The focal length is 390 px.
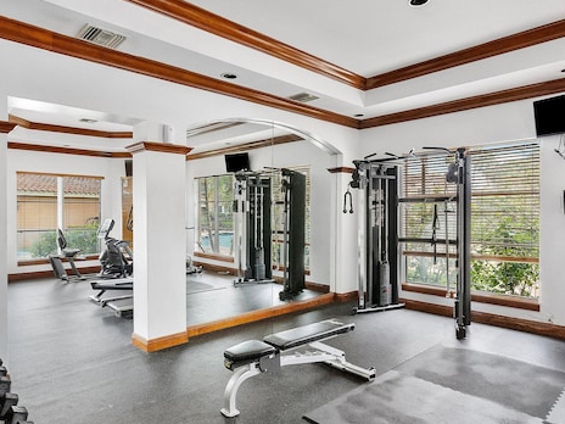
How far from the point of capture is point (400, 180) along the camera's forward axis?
567 centimetres

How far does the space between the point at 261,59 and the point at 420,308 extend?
3.96 m

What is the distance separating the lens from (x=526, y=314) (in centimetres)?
463

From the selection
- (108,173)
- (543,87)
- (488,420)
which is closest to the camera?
(488,420)

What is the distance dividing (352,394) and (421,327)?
212 cm

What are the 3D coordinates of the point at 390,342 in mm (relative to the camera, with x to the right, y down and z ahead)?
(1145, 1402, 4145)

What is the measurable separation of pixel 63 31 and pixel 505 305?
5.38m

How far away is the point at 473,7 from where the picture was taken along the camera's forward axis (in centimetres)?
331

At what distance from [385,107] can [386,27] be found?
171cm

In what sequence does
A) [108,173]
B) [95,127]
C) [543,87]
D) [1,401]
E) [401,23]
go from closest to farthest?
[1,401], [401,23], [543,87], [95,127], [108,173]

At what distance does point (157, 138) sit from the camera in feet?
12.3

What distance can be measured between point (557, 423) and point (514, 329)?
89.7 inches

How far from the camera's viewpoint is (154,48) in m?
3.20

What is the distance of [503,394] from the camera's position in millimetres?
2992

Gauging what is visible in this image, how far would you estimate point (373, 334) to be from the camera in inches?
174

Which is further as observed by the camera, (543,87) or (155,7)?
(543,87)

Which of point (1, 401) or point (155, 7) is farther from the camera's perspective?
point (155, 7)

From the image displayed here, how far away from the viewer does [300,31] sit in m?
3.65

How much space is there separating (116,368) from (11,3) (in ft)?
9.50

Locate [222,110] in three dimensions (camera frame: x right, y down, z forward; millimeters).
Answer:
(-673, -1120, 4298)

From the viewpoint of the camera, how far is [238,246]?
5841 mm

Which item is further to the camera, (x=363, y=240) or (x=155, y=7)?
(x=363, y=240)

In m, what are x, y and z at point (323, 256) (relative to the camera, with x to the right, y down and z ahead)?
(0.65, 0.72, 6.26)
